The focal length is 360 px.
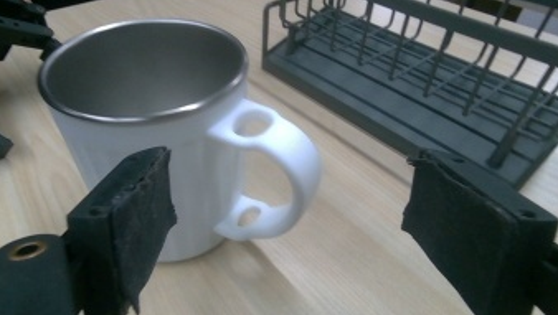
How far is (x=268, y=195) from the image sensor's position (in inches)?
9.13

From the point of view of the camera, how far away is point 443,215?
0.291ft

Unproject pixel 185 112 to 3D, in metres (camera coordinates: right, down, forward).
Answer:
(-0.033, -0.016, 0.124)

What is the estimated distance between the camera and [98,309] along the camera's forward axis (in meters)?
0.07

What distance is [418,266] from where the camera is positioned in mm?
204

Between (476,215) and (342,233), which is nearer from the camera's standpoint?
(476,215)

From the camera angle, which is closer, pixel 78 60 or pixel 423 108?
pixel 78 60

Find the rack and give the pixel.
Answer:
[443,51]

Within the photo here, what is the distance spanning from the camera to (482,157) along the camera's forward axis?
9.60 inches

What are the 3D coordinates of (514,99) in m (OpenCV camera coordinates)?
(0.171, -0.042, 0.270)

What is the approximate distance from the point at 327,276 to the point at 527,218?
138 millimetres

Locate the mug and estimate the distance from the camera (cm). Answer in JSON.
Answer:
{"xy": [147, 122], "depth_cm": 12.1}

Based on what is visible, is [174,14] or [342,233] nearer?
[342,233]

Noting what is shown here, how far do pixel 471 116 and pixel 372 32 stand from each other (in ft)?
0.40

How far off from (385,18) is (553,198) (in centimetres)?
29.1

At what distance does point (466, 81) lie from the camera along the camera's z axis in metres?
0.29

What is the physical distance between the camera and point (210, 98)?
0.426 feet

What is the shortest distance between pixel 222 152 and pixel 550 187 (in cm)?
23.4

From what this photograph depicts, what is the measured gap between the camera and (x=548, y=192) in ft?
0.82
